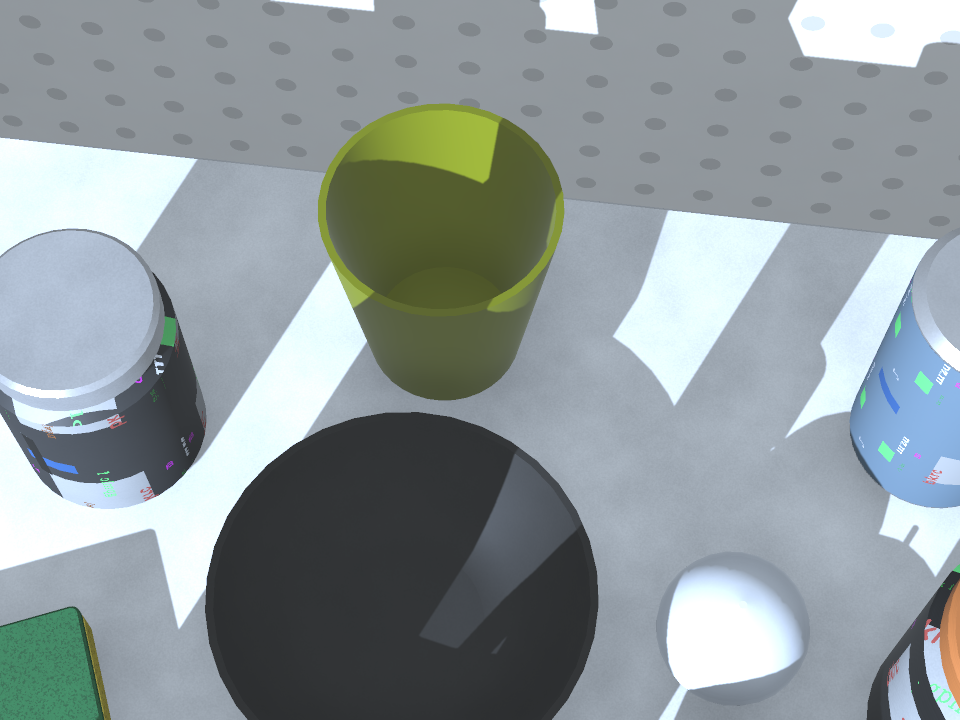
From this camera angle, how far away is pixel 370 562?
27.25 inches

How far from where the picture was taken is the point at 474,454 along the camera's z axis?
0.683 metres

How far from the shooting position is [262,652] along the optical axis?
26.04 inches

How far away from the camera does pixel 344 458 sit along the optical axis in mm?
685

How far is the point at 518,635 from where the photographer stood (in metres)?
0.675

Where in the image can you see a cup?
(442, 242)

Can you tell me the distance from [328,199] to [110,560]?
17.1 centimetres

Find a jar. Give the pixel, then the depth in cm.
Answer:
[95,370], 61.3 cm

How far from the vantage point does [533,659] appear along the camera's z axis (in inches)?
26.14

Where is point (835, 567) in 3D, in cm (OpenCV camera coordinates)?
(14.0, 8.2, 69.6)

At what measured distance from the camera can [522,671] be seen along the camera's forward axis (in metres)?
0.664

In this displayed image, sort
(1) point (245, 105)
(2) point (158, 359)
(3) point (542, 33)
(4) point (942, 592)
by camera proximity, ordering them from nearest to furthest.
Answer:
(4) point (942, 592) → (2) point (158, 359) → (3) point (542, 33) → (1) point (245, 105)

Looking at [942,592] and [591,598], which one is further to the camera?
[591,598]

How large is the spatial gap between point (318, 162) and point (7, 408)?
1.486ft

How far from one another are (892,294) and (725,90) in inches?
8.86

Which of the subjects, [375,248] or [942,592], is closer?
[942,592]

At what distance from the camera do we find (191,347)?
0.737 meters

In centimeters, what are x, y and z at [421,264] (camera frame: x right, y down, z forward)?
(-2.5, -4.0, 74.5)

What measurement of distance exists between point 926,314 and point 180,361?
270 mm
